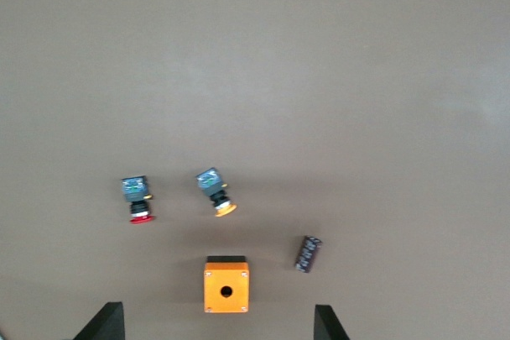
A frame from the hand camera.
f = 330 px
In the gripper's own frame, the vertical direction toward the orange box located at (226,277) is down.
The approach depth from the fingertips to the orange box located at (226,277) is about 36.3 centimeters.
